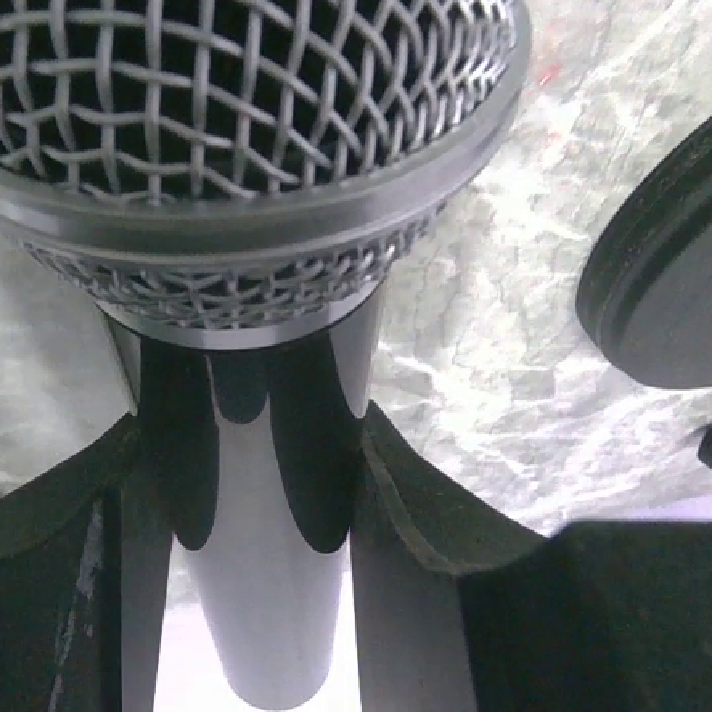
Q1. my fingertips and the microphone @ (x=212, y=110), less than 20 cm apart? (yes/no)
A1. yes

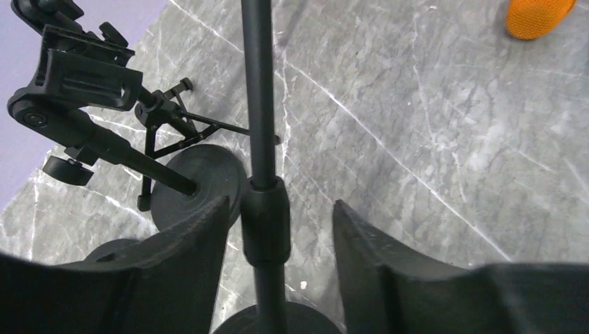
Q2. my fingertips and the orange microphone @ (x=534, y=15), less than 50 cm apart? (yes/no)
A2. yes

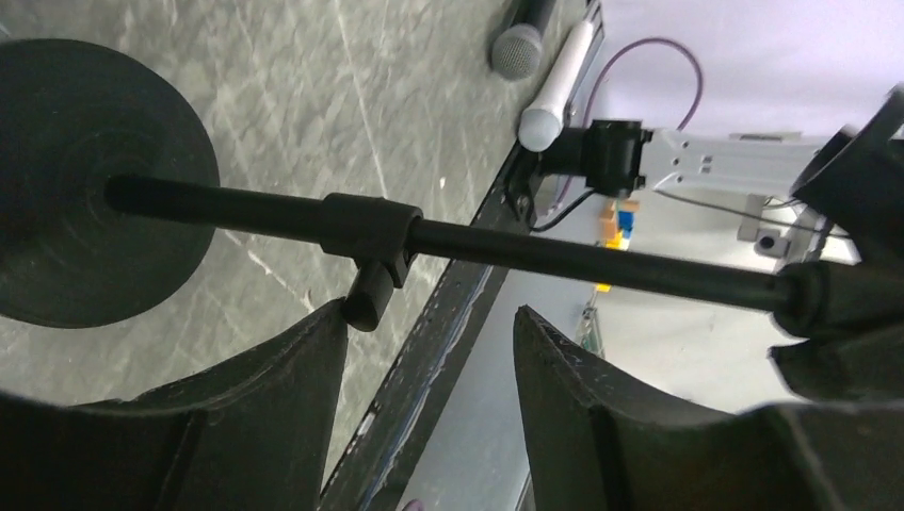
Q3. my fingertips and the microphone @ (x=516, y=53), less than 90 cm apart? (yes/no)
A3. yes

